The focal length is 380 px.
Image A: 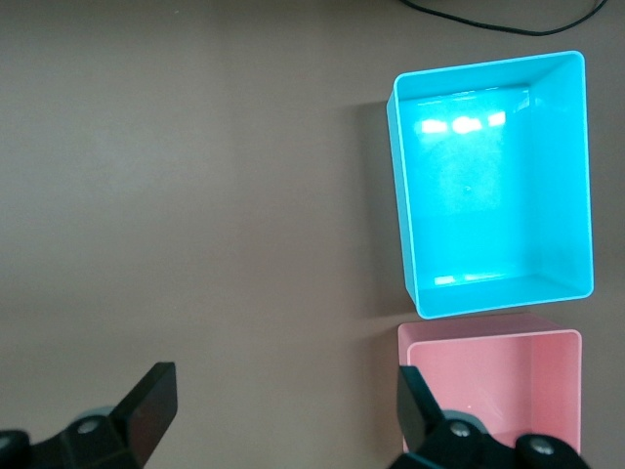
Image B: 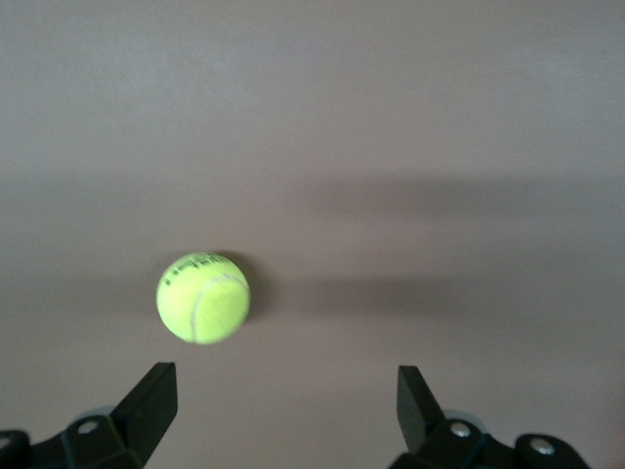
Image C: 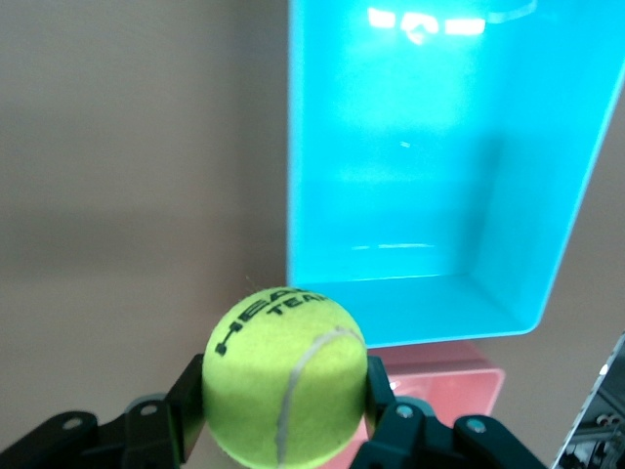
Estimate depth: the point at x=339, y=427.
roughly 5.2 inches
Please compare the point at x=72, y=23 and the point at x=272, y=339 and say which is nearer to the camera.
the point at x=272, y=339
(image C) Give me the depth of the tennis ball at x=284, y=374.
roughly 4.9 inches
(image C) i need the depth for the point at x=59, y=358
roughly 15.9 inches
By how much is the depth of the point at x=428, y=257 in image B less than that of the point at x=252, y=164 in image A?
10.1 inches
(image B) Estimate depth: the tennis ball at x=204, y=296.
roughly 11.0 inches
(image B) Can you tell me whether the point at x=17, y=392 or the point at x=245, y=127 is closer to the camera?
the point at x=245, y=127
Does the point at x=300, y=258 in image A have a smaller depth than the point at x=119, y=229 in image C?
nope
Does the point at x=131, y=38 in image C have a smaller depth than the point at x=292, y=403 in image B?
yep
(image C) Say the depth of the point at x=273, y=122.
roughly 13.6 inches
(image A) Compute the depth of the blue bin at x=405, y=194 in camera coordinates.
roughly 20.0 inches
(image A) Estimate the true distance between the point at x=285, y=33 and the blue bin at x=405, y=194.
roughly 11.8 inches
